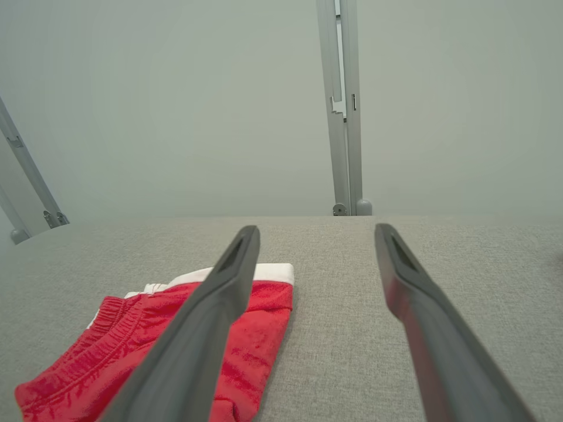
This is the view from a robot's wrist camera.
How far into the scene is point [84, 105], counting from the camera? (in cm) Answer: 76.7 centimetres
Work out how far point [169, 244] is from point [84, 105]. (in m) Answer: 0.581 metres
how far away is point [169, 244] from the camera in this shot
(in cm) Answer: 42.2 centimetres
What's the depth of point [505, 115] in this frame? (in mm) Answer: 519 millimetres
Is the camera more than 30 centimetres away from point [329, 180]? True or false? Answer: True
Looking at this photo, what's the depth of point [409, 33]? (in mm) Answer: 514 millimetres
